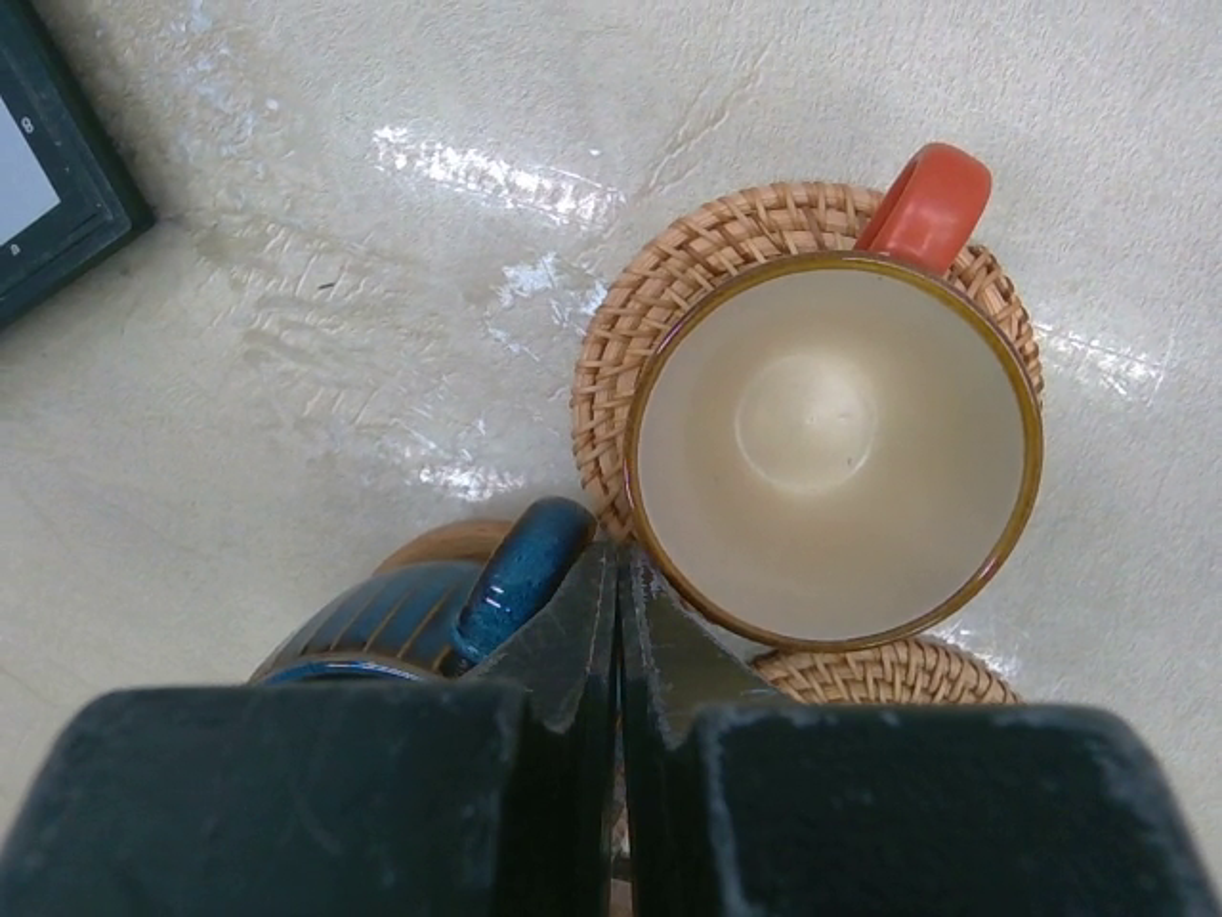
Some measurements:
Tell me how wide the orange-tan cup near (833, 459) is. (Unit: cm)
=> 6.3 cm
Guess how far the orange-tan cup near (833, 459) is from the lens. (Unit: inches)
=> 6.6 in
